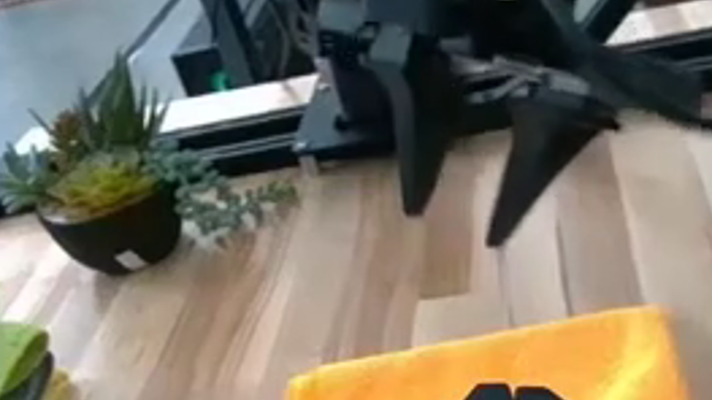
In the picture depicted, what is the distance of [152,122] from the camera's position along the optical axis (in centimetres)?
68.1

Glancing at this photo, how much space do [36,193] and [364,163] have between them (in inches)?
9.79

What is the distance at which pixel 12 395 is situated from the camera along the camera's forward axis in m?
0.513

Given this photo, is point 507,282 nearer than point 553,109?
No

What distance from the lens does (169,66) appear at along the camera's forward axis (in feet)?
12.553

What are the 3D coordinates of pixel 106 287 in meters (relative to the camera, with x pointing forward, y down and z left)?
(0.671, 0.067, 0.183)

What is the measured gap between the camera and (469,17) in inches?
16.11

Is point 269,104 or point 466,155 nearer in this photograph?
point 466,155

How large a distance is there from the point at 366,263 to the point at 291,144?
187 millimetres

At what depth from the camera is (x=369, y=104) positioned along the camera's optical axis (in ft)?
2.391

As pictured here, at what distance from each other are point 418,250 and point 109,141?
9.67 inches

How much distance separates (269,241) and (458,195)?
0.145m

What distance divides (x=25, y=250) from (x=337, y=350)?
354 mm

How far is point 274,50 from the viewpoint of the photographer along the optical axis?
206.9 cm

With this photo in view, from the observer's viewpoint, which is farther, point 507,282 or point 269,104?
point 269,104

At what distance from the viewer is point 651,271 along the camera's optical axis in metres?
0.509

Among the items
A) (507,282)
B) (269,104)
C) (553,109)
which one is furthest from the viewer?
(269,104)

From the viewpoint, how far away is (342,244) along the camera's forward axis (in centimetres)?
63.3

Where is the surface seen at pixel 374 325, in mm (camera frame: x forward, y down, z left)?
(539, 78, -13)

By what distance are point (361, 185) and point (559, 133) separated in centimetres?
31.7

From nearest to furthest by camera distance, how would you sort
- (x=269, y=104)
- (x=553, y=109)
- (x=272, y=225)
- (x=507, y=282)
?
(x=553, y=109) → (x=507, y=282) → (x=272, y=225) → (x=269, y=104)

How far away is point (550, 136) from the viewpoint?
400 mm

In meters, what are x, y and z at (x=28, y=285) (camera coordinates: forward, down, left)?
(0.708, 0.068, 0.253)
